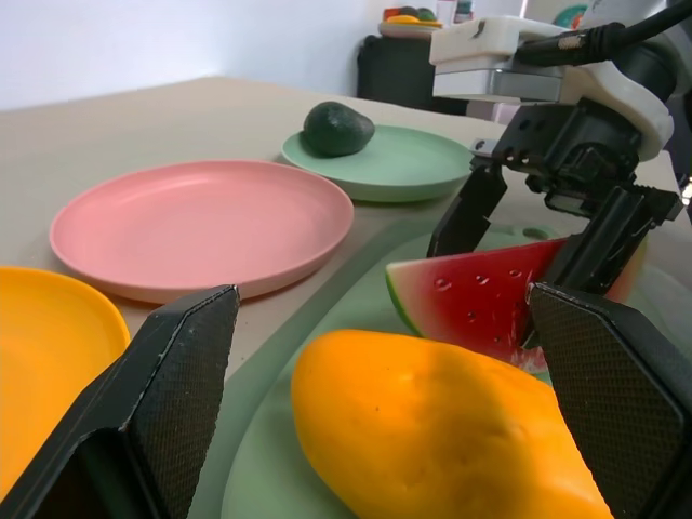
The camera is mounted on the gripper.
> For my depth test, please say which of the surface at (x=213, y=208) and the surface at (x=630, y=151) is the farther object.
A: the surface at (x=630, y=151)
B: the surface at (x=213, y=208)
B: the surface at (x=213, y=208)
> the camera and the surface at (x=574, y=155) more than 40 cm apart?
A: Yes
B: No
B: No
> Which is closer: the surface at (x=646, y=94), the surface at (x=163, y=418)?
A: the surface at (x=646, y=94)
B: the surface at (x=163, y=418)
B: the surface at (x=163, y=418)
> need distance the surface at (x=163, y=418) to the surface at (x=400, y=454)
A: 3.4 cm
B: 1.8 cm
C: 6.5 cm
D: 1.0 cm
C: 6.5 cm
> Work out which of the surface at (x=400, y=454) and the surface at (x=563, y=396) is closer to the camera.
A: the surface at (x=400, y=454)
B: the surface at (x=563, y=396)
B: the surface at (x=563, y=396)
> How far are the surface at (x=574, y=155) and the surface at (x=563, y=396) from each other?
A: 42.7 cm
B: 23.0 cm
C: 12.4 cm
C: 12.4 cm
